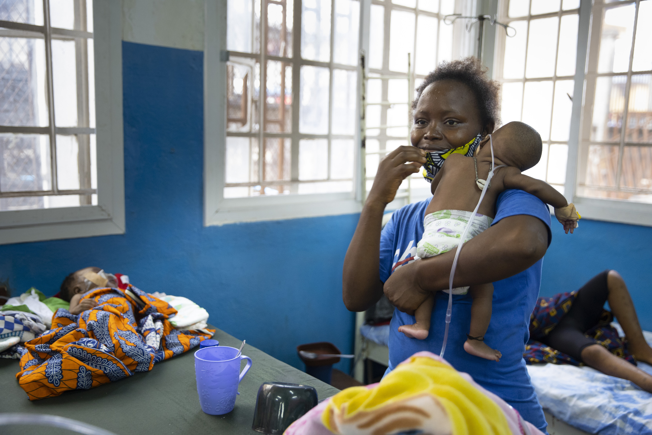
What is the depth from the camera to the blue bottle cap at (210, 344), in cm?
148.1
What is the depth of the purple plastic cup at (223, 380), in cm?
117.6
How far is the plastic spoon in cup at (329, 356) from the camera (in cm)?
272.1
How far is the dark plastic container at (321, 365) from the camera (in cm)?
274.8
